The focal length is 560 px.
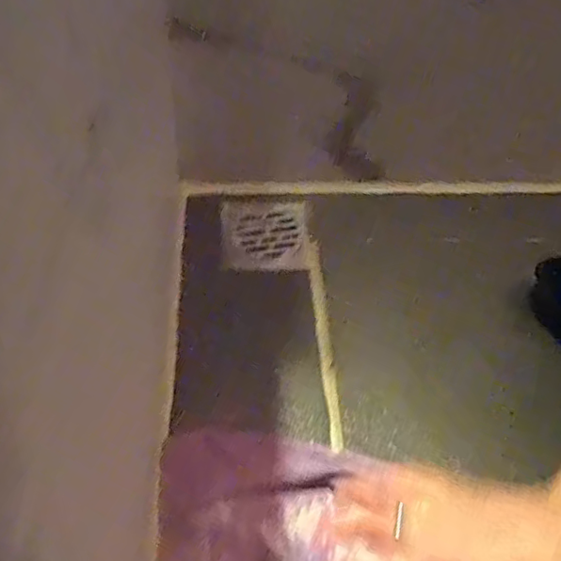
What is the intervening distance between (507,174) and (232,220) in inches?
14.11

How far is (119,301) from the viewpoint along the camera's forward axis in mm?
610

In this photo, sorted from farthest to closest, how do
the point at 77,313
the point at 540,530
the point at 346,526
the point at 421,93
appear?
1. the point at 421,93
2. the point at 77,313
3. the point at 346,526
4. the point at 540,530

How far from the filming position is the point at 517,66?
0.579 m

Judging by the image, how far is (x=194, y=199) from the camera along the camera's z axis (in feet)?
2.270

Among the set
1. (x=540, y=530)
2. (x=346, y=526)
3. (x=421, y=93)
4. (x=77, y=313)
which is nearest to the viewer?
(x=540, y=530)

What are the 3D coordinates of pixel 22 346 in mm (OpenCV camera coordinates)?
(-252, 65, 551)

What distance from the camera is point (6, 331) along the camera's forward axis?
54.6 centimetres

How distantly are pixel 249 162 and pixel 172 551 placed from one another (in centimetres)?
44.9

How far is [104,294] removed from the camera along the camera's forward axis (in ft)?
1.984

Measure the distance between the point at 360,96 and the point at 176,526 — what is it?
492 millimetres

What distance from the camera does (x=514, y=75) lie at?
596 millimetres

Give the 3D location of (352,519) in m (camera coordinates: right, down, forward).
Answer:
(0.061, 0.201, 0.475)

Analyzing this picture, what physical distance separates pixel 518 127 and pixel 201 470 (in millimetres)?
517

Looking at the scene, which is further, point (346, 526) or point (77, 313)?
point (77, 313)

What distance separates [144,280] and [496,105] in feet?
1.460

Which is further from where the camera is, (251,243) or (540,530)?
(251,243)

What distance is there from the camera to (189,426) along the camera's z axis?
1.689 ft

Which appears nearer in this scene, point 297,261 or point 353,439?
point 353,439

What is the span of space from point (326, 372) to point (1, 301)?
1.070 feet

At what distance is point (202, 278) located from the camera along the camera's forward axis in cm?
64.1

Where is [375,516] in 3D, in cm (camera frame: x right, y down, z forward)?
(7.9, 19.8, 47.4)

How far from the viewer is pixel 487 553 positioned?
35.2 cm
